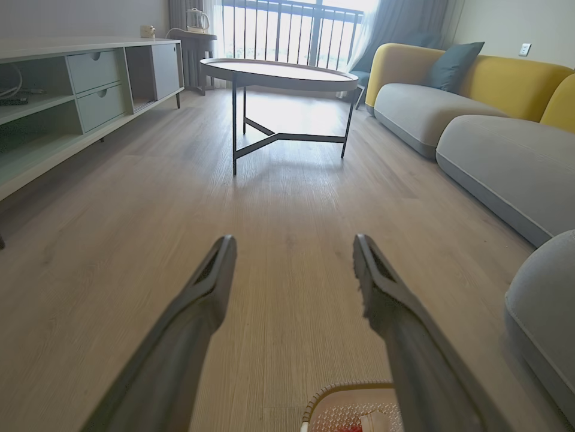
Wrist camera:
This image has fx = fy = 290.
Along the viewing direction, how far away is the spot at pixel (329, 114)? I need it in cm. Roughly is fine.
around 262 centimeters

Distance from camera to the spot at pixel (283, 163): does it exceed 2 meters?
nope

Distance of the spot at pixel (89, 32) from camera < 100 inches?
yep

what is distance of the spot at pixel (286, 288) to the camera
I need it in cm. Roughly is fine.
around 83 centimeters

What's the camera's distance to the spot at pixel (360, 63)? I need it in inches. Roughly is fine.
around 127 inches

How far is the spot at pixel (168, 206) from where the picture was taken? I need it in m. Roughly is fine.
around 1.16 meters

